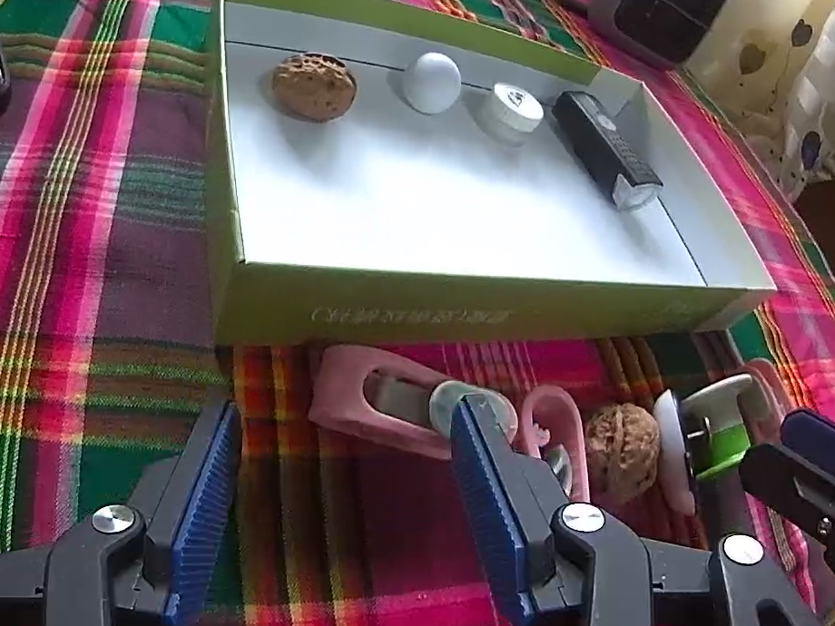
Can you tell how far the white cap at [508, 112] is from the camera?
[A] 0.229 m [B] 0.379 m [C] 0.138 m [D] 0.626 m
[A]
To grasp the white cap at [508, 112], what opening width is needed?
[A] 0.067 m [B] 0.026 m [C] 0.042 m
[B]
